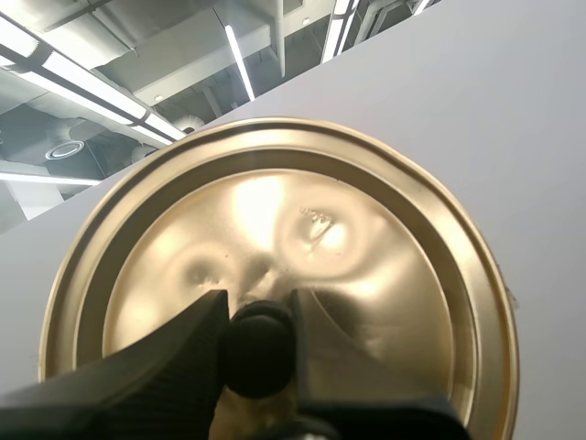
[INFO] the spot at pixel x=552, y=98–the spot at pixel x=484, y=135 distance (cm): 7.8
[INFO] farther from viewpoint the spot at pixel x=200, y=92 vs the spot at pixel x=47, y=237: spot at pixel x=200, y=92
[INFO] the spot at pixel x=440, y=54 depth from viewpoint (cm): 35.9
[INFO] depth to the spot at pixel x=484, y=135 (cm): 33.7
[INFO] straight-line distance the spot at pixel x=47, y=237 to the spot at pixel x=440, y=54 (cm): 41.4
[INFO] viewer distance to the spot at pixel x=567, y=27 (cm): 35.9
